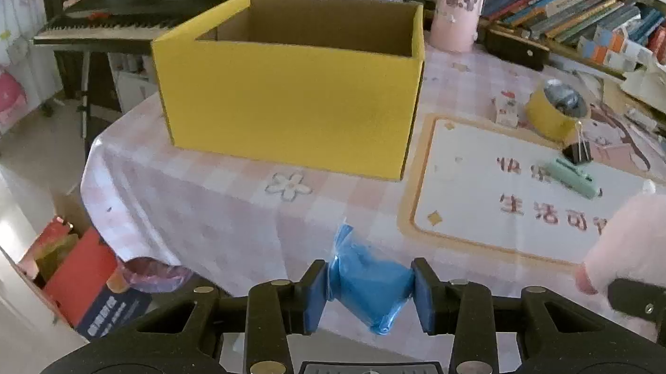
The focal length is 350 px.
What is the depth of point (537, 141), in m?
0.42
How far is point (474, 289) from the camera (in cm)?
9.7
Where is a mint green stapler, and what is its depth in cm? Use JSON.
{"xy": [574, 180], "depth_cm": 34.4}
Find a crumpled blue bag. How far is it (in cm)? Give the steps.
Location: (369, 288)
Endpoints: (332, 260), (402, 307)
Apparent size = √((402 - 332)² + (307 - 260)²) = 84 px
Actual size ≈ 3.5 cm
Depth = focal length · actual size / apparent size = 350 · 3.5 / 84 = 14.6 cm
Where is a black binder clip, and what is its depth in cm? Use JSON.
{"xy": [577, 151], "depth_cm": 38.6}
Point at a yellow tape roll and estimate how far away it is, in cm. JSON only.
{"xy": [558, 109], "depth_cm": 40.4}
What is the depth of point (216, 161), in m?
0.32
